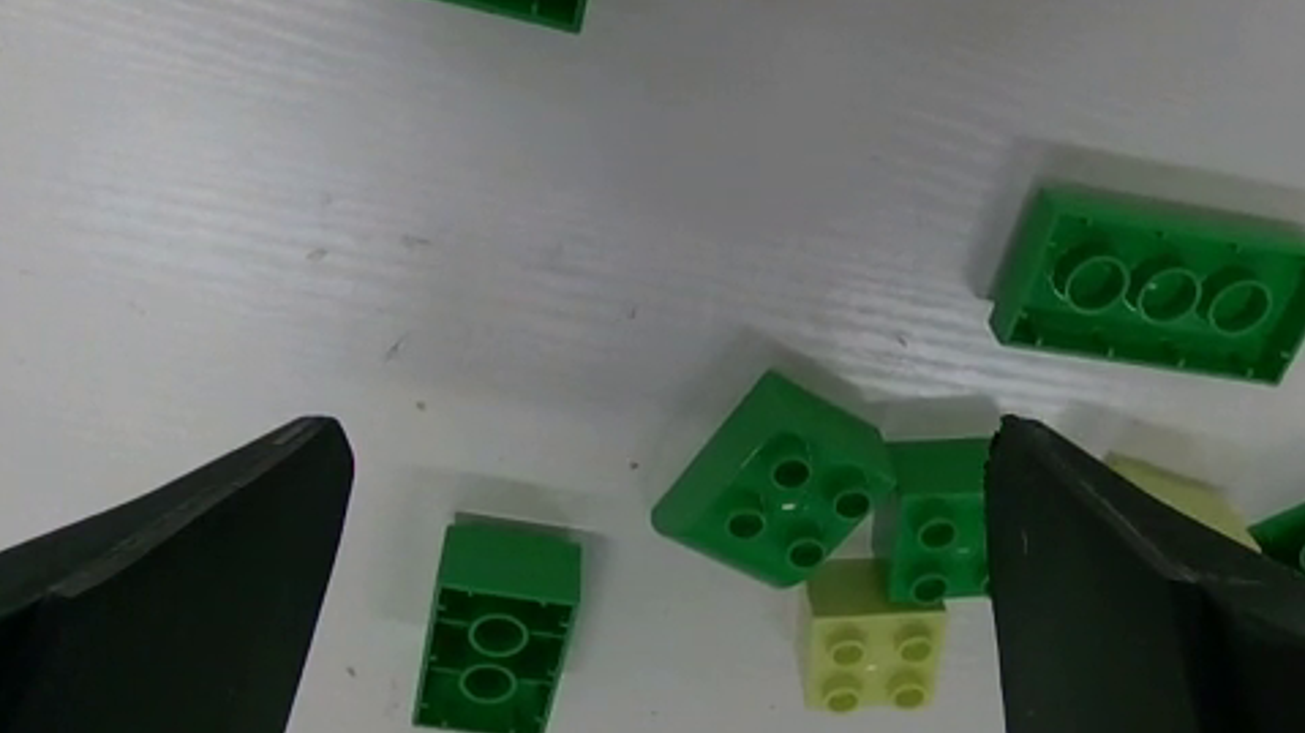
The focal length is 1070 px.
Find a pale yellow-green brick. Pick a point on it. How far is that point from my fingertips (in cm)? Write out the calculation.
Where the fingertips would meet: at (629, 448), depth: about 14.9 cm
Pale yellow-green brick: at (870, 652), depth: about 25.0 cm
Forward = object depth - fingertip depth = 25.0 - 14.9 = 10.1 cm
Right of the fingertips: about 5.2 cm
Down from the fingertips: about 5.9 cm
Distance = sqrt(forward^2 + right^2 + down^2) = sqrt(10.1^2 + 5.2^2 + 5.9^2) = 12.8 cm
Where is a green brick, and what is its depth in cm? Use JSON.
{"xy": [1123, 279], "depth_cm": 21.0}
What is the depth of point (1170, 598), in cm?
8.3
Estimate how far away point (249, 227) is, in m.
0.209
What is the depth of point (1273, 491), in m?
0.257
